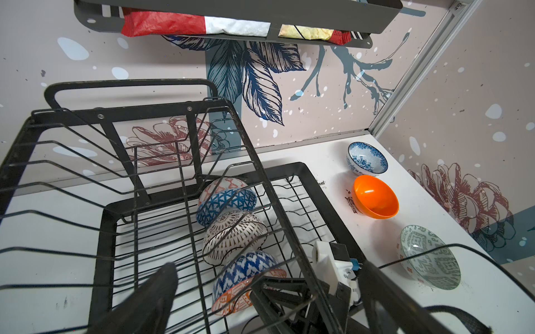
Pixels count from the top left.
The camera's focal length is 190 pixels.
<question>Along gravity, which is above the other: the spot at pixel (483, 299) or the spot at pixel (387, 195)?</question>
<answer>spot at pixel (387, 195)</answer>
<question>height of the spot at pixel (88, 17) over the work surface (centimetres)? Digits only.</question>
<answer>32.1</answer>
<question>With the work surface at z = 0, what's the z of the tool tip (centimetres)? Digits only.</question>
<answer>29.3</answer>
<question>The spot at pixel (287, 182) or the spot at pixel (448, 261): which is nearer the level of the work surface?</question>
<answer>spot at pixel (287, 182)</answer>
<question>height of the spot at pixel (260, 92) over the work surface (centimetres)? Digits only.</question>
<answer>15.2</answer>
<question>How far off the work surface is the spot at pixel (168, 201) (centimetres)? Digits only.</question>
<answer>4.0</answer>
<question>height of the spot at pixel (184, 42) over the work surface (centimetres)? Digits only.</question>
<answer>25.3</answer>
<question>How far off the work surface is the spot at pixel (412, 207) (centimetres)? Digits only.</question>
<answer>0.0</answer>
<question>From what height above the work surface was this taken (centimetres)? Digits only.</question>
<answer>39.6</answer>
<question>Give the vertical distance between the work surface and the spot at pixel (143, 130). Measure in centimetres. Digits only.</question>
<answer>8.0</answer>
